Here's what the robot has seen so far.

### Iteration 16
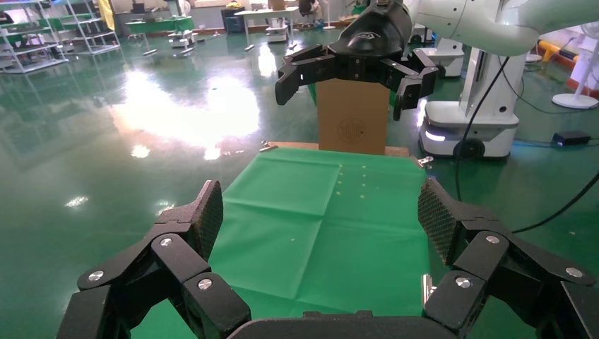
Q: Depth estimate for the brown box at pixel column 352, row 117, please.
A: about 176.6 cm
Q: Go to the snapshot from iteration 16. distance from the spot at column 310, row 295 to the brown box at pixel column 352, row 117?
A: about 130.0 cm
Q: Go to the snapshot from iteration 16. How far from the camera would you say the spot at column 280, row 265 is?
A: about 69.3 cm

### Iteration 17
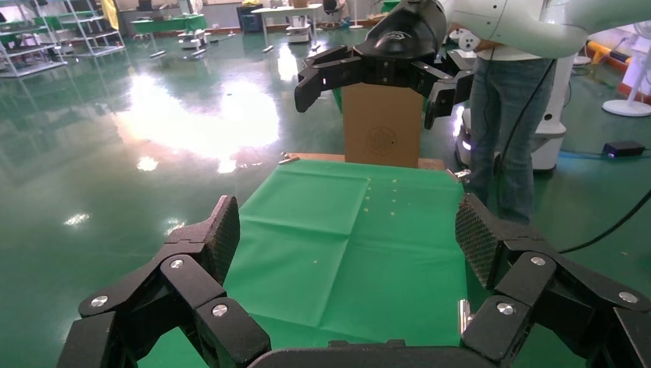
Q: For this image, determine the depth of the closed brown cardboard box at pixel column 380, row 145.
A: about 183.3 cm
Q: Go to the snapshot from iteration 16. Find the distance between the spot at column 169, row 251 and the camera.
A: about 10.0 cm
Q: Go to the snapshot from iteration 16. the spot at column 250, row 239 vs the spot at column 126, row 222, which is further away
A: the spot at column 126, row 222
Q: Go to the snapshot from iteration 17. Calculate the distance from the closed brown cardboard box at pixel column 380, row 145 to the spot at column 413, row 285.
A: about 120.9 cm
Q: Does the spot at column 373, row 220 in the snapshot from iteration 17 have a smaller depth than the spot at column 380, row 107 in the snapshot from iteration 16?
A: yep
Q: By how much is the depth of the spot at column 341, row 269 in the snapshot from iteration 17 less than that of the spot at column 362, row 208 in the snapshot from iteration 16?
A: 12.3 cm
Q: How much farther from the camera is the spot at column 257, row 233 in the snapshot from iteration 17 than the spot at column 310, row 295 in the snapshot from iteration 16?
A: 19.7 cm
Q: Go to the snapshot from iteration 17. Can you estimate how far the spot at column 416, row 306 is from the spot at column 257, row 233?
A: about 40.0 cm
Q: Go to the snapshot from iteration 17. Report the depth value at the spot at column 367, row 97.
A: about 169.8 cm
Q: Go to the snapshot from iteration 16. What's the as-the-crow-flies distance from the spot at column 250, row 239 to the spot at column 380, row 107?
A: about 122.2 cm
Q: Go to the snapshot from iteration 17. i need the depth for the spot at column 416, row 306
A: about 66.3 cm
